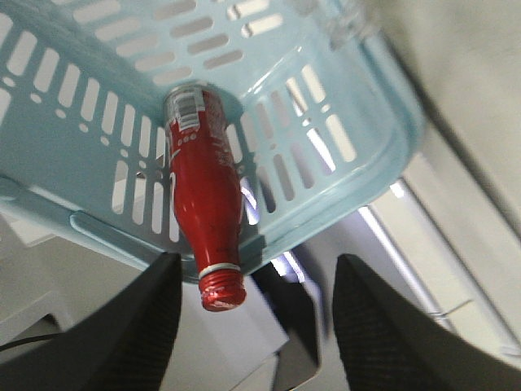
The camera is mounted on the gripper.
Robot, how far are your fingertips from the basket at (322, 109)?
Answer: 21.5 cm
